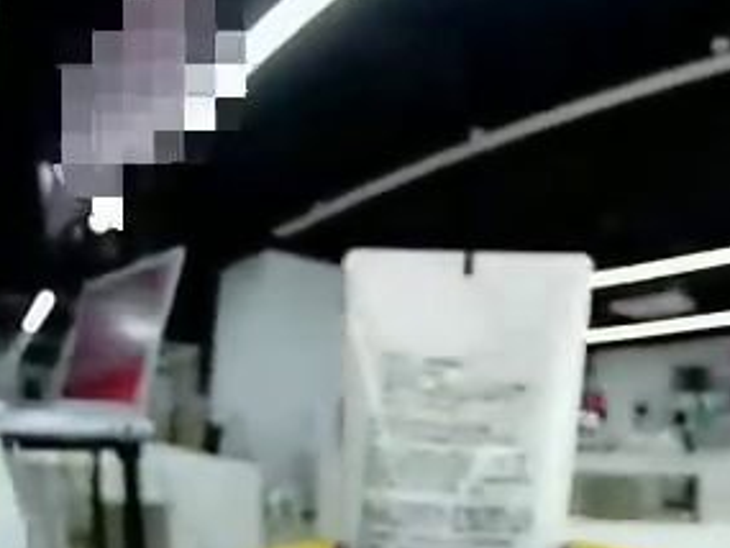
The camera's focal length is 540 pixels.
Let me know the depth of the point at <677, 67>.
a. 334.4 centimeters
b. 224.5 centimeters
b. 224.5 centimeters
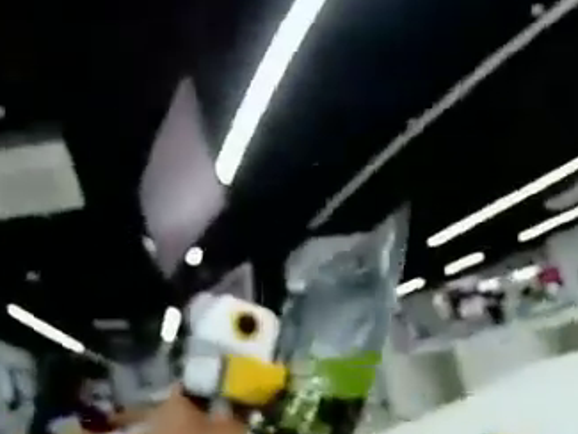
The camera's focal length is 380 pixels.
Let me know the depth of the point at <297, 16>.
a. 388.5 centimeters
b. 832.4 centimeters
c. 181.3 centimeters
c. 181.3 centimeters
